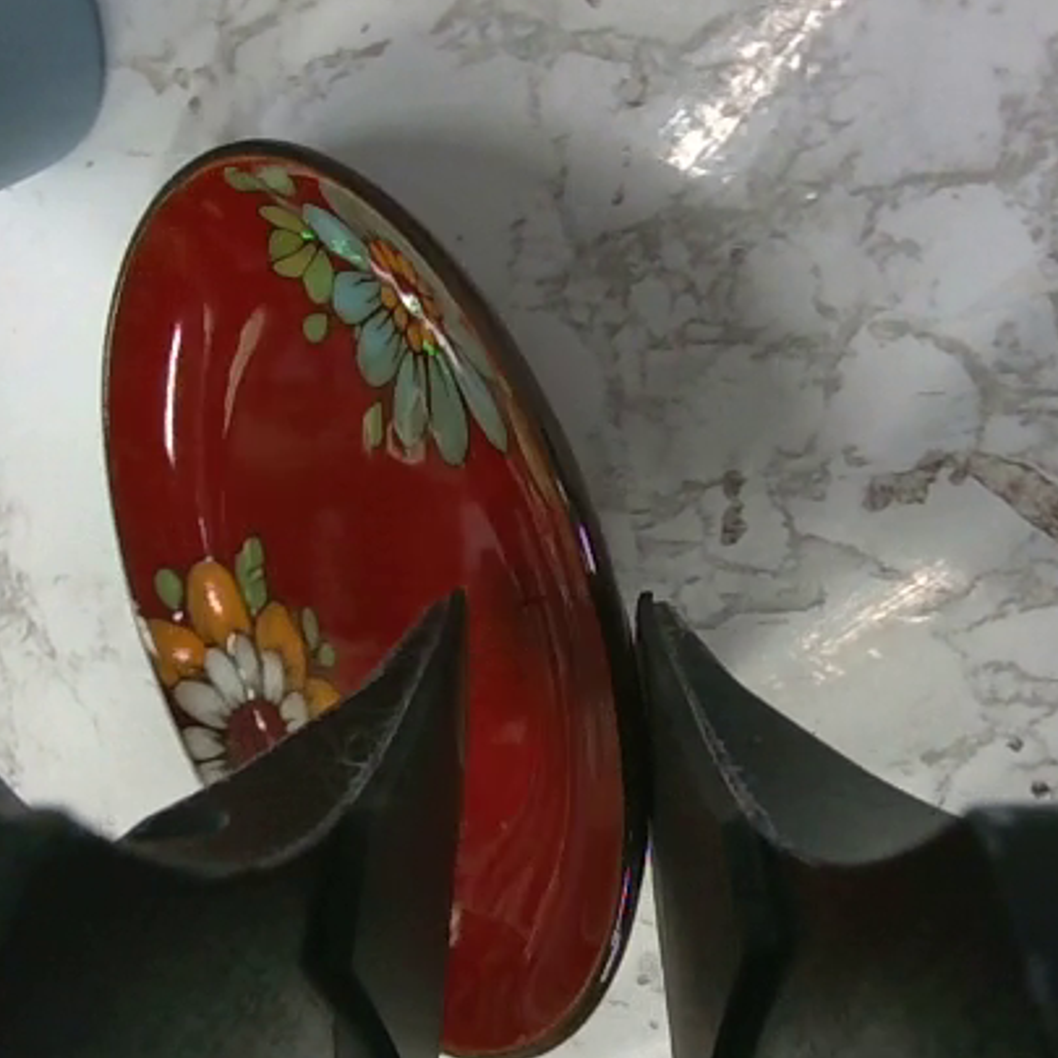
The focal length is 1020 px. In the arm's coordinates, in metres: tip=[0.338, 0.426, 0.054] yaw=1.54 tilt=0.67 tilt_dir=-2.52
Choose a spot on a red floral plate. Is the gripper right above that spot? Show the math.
Red floral plate: at (338, 510)
Going straight down, the gripper lands at: (647, 531)
Error right in the picture ≈ -0.060 m
Error up in the picture ≈ -0.003 m
Picture right, in the arm's axes = (cos(yaw), sin(yaw)) = (cos(1.54), sin(1.54)) = (0.031, 1.000)
Picture up, in the arm's axes = (-sin(yaw), cos(yaw)) = (-1.000, 0.031)
Move = error right × picture right + error up × picture up = -0.060 × (0.031, 1.000) + (-0.003) × (-1.000, 0.031) = (0.001, -0.060) m
Goal = tip + move = (0.338, 0.426) + (0.001, -0.060) = (0.339, 0.366) m
Distance to move = √(0.001² + (-0.060)²) = 0.060 m
Lined up (within 0.02 m)? 0.060 ≥ 0.02, so no
